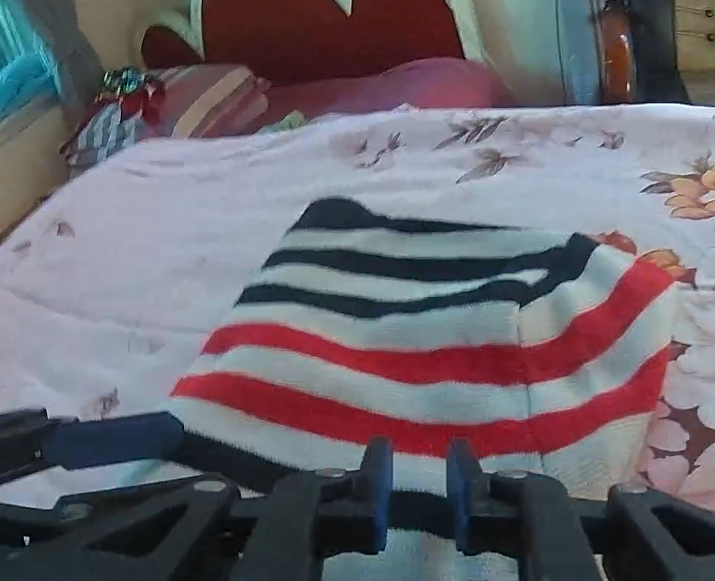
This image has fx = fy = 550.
Of the surface at (482, 52) and the surface at (669, 552), which sits deeper in the scene? Use a full sentence. Between the surface at (482, 52) and the surface at (669, 552), the one lying at greater depth is the surface at (482, 52).
Please report the distance between the lens and the surface at (267, 38). (in centimetres) Use a full sentence. Relative to the camera, the surface at (267, 38) sits at a depth of 179 centimetres.
Is the surface at (162, 86) more remote from the camera than the surface at (517, 291)? Answer yes or no. Yes.
